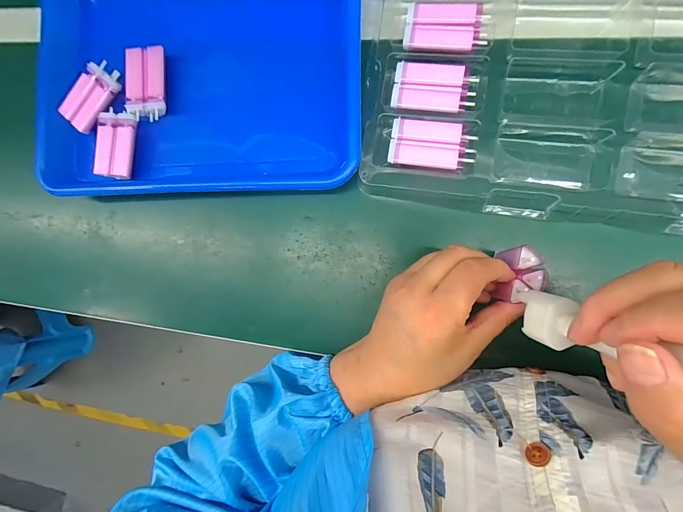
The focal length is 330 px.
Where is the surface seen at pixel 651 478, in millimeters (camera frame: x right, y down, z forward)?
(148, 106, 157)

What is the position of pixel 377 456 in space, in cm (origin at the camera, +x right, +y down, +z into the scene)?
(1.9, 10.9, 17.9)

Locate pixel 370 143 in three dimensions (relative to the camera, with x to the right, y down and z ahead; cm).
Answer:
(2.5, -9.6, 28.2)

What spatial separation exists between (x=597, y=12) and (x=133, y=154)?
0.444 meters

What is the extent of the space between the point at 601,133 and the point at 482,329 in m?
0.193

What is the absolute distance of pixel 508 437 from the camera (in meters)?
0.189

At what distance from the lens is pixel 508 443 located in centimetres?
18.6

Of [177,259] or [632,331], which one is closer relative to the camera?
[632,331]

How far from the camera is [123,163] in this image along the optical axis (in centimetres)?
33.6

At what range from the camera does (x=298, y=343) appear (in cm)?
30.8

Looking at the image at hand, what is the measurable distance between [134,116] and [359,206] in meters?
0.247

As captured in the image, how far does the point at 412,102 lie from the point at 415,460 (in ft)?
0.871

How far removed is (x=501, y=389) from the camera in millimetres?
219

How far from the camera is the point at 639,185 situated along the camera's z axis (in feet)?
0.887

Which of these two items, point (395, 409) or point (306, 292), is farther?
point (306, 292)

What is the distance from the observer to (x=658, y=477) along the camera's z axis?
0.156m

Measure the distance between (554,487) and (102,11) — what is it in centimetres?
58.3

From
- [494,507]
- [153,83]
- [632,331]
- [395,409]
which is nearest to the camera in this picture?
[632,331]

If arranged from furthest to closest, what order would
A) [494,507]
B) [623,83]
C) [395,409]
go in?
[623,83]
[395,409]
[494,507]

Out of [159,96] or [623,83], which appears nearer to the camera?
[623,83]

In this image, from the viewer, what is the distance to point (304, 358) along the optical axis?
0.951 feet

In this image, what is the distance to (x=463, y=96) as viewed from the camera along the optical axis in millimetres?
280
